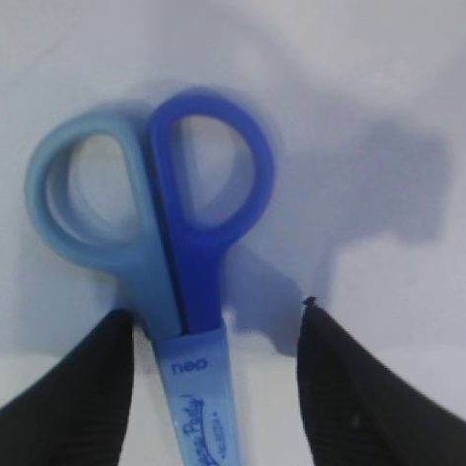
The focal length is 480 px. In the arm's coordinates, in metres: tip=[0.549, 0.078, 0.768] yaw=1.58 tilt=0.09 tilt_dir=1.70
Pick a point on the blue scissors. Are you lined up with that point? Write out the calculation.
Blue scissors: pixel (178, 263)
Spot straight below the gripper: (215, 342)
Offset right in the image ≈ -0.010 m
Offset up in the image ≈ 0.023 m
Image right, in the arm's axes = (cos(yaw), sin(yaw)) = (cos(1.58), sin(1.58)) = (-0.009, 1.000)
Image up, in the arm's axes = (-sin(yaw), cos(yaw)) = (-1.000, -0.009)
Move = offset right × image right + offset up × image up = -0.010 × (-0.009, 1.000) + 0.023 × (-1.000, -0.009) = (-0.023, -0.010) m
New position = tip + move = (0.549, 0.078) + (-0.023, -0.010) = (0.526, 0.068) m
Length of the move = √((-0.023)² + (-0.010)²) = 0.025 m
Lined up (within 0.02 m)? 0.025 ≥ 0.02, so no
